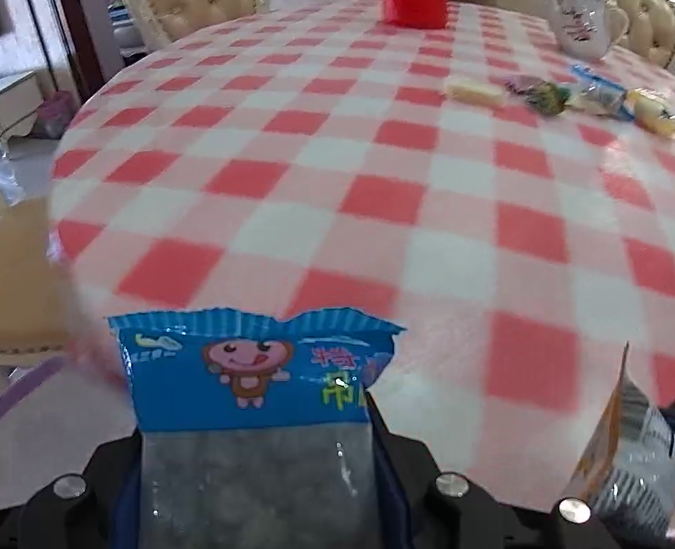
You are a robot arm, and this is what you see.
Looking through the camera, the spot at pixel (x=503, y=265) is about 10.3 inches away.
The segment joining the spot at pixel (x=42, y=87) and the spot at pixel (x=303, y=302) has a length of 123.9 inches.
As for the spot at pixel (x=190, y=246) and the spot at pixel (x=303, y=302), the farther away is the spot at pixel (x=190, y=246).
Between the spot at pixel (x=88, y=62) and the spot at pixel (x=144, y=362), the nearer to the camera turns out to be the spot at pixel (x=144, y=362).
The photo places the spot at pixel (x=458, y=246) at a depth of 10.8 inches.
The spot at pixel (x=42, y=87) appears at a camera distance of 89.8 inches.
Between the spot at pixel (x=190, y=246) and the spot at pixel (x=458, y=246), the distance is 7.0 inches.
